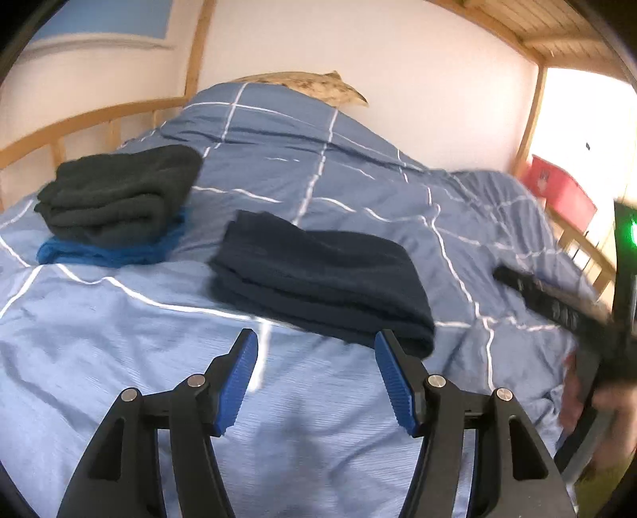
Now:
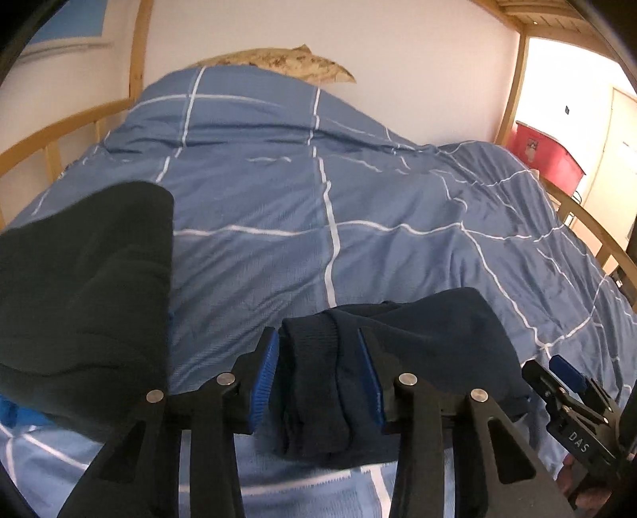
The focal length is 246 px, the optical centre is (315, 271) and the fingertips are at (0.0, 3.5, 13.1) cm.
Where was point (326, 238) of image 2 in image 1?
[296, 203]
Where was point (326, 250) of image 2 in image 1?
[293, 210]
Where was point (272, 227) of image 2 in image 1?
[265, 195]
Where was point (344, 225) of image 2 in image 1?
[314, 199]
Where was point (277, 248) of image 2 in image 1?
[261, 207]
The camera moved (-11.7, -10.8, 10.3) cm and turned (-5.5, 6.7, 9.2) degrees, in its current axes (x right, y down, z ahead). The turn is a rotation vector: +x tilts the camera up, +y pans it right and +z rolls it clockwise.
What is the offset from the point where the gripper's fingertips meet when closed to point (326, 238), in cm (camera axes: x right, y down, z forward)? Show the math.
In image 1: (296, 203)
Lens distortion: small
With the camera's turn undone = (296, 203) rotated by (5.5, -6.7, -9.2) degrees = (252, 182)
Parallax in x = 252 − 326 = -74 px
Pixels from centre = 252 − 315 = -63 px
Depth = (focal length × move right − pixels from centre × move ahead) ÷ parallax = (246 × (-11.7) − (-63) × 10.3) ÷ (-74) = (-2878.2 − (-648.9)) ÷ (-74) = -2229.3 ÷ (-74) = 30.1 cm
Right of the camera ≈ 1.4 cm
Down from the camera ≈ -4.2 cm
From the fingertips = (right, down, depth) − fingertips = (1.4, -4.2, 30.1) − (0.0, 3.5, 13.1) = (1.4, -7.7, 17.0) cm
If I closed now, would that point be between the fingertips? no
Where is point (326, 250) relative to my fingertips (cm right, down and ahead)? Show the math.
In image 1: (293, 210)
Lens distortion: small
With the camera's turn undone = (293, 210) rotated by (5.5, -6.7, -9.2) degrees = (251, 190)
Parallax in x = 251 − 326 = -75 px
Pixels from centre = 251 − 315 = -64 px
Depth = (focal length × move right − pixels from centre × move ahead) ÷ parallax = (246 × (-11.7) − (-64) × 10.3) ÷ (-75) = (-2878.2 − (-659.2)) ÷ (-75) = -2219 ÷ (-75) = 29.6 cm
Right of the camera = (x − centre x) × depth ÷ focal length = (326 − 315) × 29.6 ÷ 246 = 1.3 cm
Down from the camera = (y − centre y) × depth ÷ focal length = (250 − 271) × 29.6 ÷ 246 = -2.5 cm
From the fingertips = (right, down, depth) − fingertips = (1.3, -2.5, 29.6) − (0.0, 3.5, 13.1) = (1.3, -6.0, 16.5) cm
If I closed now, would that point be between the fingertips? no
